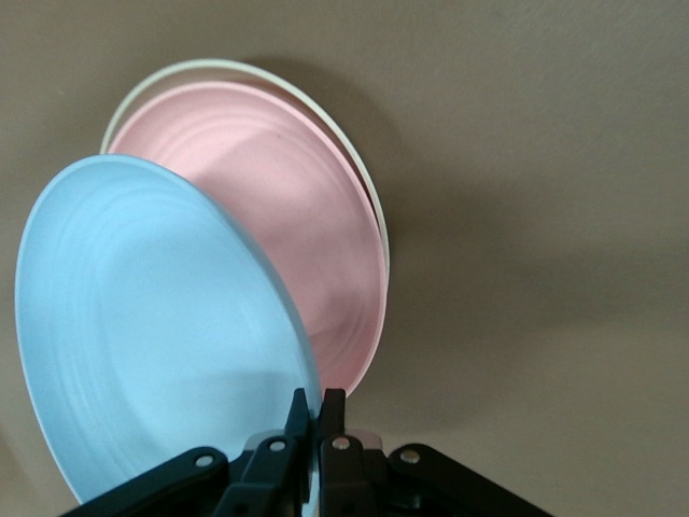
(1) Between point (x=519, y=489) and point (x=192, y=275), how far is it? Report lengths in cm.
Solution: My estimate is 22.4 cm.
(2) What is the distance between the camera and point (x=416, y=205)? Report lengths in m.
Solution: Somewhere near 0.216 m.
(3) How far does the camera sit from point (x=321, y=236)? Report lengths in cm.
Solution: It's roughly 22.7 cm from the lens.
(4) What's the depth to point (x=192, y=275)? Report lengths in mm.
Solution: 189 mm or so.
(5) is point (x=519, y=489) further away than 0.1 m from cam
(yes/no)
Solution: Yes.
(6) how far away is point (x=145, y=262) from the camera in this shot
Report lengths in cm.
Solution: About 19.7 cm.
